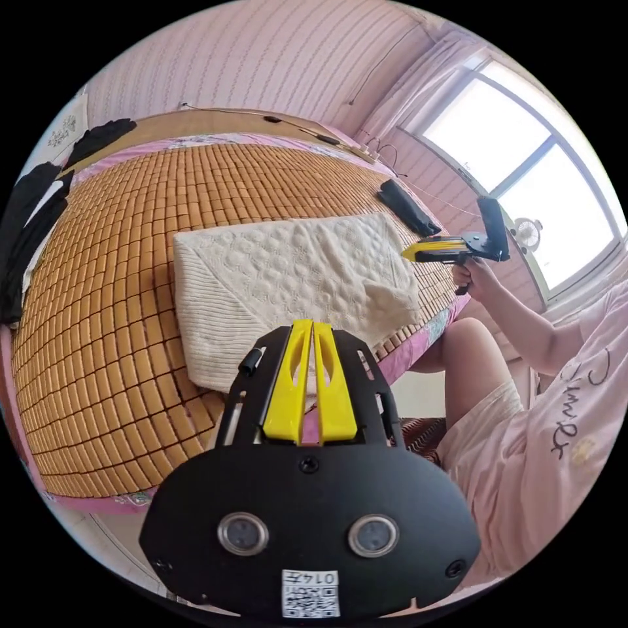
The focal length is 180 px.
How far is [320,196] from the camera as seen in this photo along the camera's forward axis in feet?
1.507

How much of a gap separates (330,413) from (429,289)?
553 millimetres

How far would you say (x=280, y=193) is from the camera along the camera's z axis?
1.293ft

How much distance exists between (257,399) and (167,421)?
194mm

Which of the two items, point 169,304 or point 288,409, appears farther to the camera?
point 169,304

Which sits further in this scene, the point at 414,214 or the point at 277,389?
the point at 414,214

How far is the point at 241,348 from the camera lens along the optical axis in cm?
21.2

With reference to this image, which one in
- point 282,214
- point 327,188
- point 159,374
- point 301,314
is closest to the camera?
point 159,374

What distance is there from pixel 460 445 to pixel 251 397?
430 millimetres

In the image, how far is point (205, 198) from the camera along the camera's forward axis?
297 mm

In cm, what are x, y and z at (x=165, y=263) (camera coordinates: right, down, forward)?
(-23.8, -8.8, 22.0)

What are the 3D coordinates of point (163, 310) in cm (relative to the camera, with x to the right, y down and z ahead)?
(-21.1, -1.3, 19.9)

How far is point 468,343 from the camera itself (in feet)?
1.392

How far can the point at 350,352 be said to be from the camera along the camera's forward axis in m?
0.096

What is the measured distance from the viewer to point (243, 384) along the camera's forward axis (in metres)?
0.075

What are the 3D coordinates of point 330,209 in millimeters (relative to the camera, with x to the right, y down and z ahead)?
(33, -300, 444)

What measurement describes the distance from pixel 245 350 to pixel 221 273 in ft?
0.347

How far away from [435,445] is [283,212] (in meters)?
0.655

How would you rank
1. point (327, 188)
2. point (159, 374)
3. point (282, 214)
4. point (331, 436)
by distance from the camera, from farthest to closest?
point (327, 188) → point (282, 214) → point (159, 374) → point (331, 436)

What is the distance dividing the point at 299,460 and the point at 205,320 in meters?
0.203

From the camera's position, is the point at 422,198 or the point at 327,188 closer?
the point at 327,188

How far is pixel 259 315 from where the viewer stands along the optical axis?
0.776 ft

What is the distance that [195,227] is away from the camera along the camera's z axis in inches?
10.40
